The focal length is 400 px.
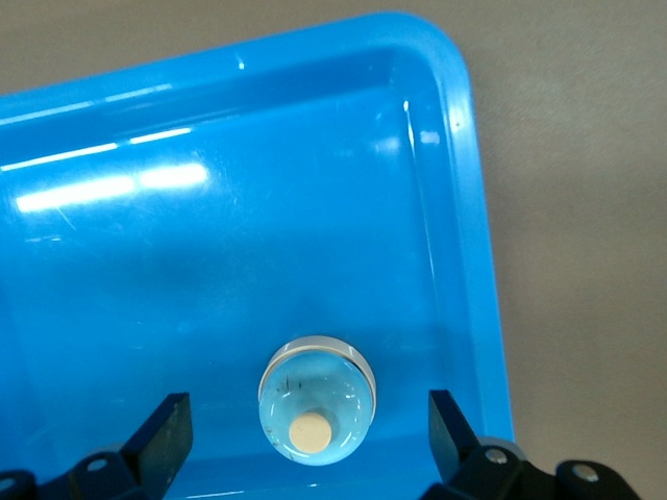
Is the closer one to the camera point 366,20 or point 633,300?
point 366,20

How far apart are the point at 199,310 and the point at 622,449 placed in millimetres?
252

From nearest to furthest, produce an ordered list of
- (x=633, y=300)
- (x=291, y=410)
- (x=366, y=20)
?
1. (x=366, y=20)
2. (x=291, y=410)
3. (x=633, y=300)

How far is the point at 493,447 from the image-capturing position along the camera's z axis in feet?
0.350

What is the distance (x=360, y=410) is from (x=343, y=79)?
162mm

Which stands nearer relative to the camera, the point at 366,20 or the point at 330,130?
the point at 366,20

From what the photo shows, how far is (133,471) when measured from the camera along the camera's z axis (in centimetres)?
11.0

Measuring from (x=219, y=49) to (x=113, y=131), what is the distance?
78 mm

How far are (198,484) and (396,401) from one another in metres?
0.132

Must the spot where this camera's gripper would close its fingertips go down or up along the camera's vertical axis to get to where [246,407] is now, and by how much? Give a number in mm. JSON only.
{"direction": "down", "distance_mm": 32}

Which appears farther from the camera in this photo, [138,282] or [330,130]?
[138,282]

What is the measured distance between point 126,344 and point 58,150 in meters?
0.114

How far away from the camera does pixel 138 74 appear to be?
0.590 ft

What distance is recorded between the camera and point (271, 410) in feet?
0.652

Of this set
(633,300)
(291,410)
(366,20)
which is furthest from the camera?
(633,300)

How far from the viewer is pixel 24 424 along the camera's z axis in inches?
9.51

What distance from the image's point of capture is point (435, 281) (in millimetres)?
213

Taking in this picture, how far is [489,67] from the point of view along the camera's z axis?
0.200 metres

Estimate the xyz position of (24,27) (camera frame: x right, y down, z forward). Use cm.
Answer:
(-16.6, -11.9, 21.3)

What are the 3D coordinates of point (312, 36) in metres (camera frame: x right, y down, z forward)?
(-0.010, -0.093, 0.173)

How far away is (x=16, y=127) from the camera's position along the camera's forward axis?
0.191 meters

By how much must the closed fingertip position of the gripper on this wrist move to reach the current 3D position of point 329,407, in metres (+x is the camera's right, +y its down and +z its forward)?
(0.008, 0.015, 0.030)

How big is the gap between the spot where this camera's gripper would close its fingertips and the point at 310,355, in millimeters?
44

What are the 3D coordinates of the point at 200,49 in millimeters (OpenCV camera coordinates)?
(-70, -105, 208)

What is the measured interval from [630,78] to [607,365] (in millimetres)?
149

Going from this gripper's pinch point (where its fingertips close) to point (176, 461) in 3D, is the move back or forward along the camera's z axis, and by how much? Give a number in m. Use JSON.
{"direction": "back", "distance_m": 0.028}

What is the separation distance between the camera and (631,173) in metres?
0.203
